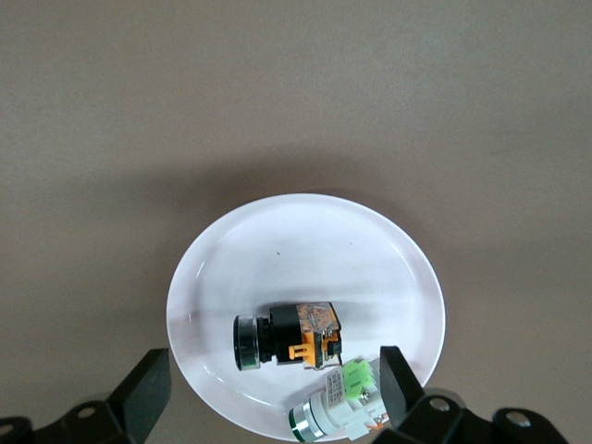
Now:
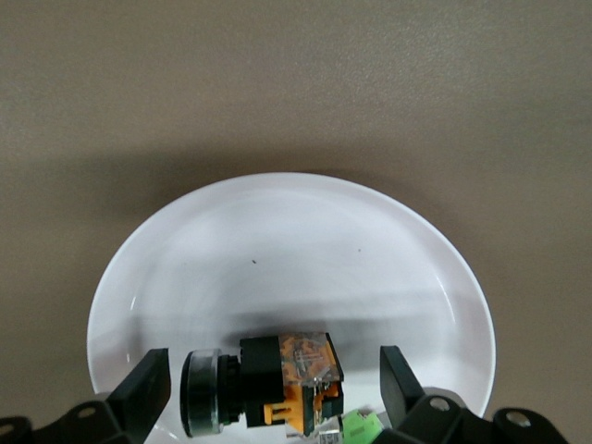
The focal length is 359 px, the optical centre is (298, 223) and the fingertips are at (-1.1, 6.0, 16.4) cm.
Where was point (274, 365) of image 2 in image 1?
[294, 321]
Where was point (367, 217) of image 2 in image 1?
[356, 221]
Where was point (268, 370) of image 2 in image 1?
[291, 324]
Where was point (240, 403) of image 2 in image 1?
[273, 346]
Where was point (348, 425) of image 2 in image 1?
[347, 369]
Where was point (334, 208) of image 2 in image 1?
[333, 215]
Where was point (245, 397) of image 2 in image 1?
[276, 340]
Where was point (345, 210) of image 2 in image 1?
[340, 216]
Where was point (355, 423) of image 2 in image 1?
[352, 367]
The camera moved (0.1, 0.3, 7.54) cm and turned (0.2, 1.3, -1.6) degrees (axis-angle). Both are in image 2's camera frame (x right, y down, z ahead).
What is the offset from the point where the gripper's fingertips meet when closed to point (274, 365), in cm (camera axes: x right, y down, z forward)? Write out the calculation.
Same point in image 1: (294, 321)
Lens distortion: small
Corrected for the turn = (294, 321) rotated by (-0.2, -1.3, 1.6) degrees = (283, 322)
Parallax in y = 322 - 365 = -43 px
Pixels from centre = 322 - 223 = 99 px
Depth = (focal length × move down - pixels from centre × move ahead) / parallax = (359 × 0.3 - 99 × 7.54) / (-43) = (107.7 - 746.46) / (-43) = -638.76 / (-43) = 14.9 cm
Right of the camera = (x - centre x) × depth / focal length = (274 - 298) × 14.9 / 359 = -1.0 cm
Down from the camera = (y - centre y) × depth / focal length = (365 - 223) × 14.9 / 359 = 5.9 cm
From the fingertips = (right, down, depth) - fingertips = (-1.0, 5.9, 14.9) - (-1.1, 6.0, 16.4) = (0.1, -0.1, -1.5) cm
Is that point where the fingertips would close? yes
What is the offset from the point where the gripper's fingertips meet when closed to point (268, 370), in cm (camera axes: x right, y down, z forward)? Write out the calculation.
Same point in image 1: (291, 324)
Lens distortion: small
Corrected for the turn = (291, 324) rotated by (-0.2, -1.3, 1.6) degrees = (280, 325)
Parallax in y = 325 - 370 = -45 px
Pixels from centre = 325 - 223 = 102 px
Depth = (focal length × move down - pixels from centre × move ahead) / parallax = (359 × 0.3 - 102 × 7.54) / (-45) = (107.7 - 769.08) / (-45) = -661.38 / (-45) = 14.7 cm
Right of the camera = (x - centre x) × depth / focal length = (268 - 298) × 14.7 / 359 = -1.2 cm
Down from the camera = (y - centre y) × depth / focal length = (370 - 223) × 14.7 / 359 = 6.0 cm
From the fingertips = (right, down, depth) - fingertips = (-1.2, 6.0, 14.7) - (-1.1, 6.0, 16.4) = (-0.1, 0.0, -1.7) cm
Is that point where the fingertips would close? yes
